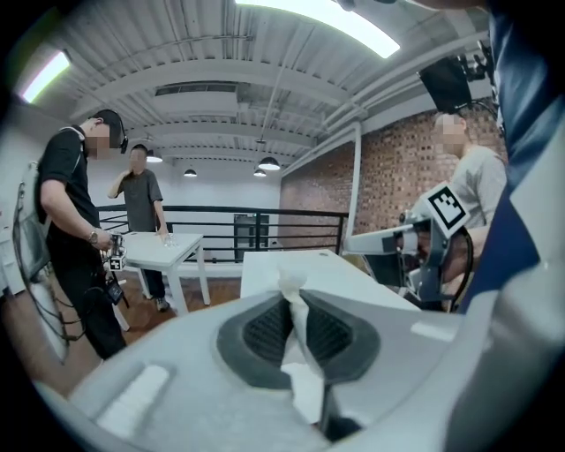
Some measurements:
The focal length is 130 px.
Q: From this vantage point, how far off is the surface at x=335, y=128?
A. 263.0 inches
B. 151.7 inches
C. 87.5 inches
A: C.
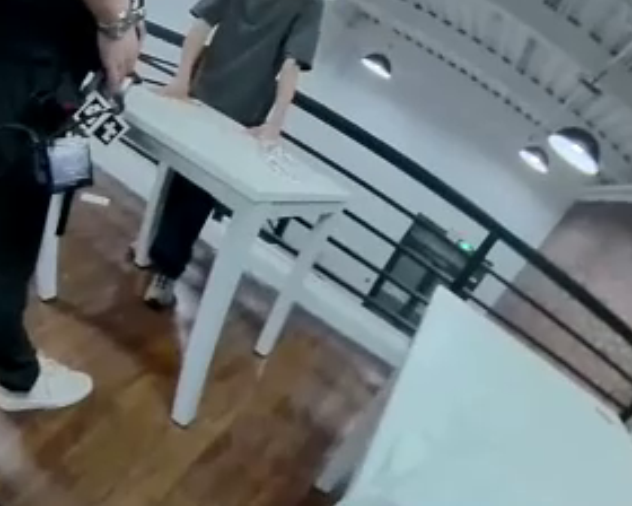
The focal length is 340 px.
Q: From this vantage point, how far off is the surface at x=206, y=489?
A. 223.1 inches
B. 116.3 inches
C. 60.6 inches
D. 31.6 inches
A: D.
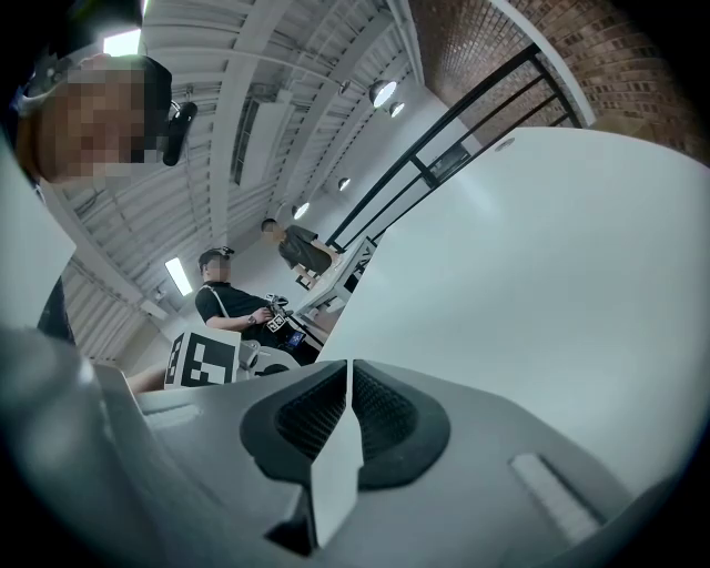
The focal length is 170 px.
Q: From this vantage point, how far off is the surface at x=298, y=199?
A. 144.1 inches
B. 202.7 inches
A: B.
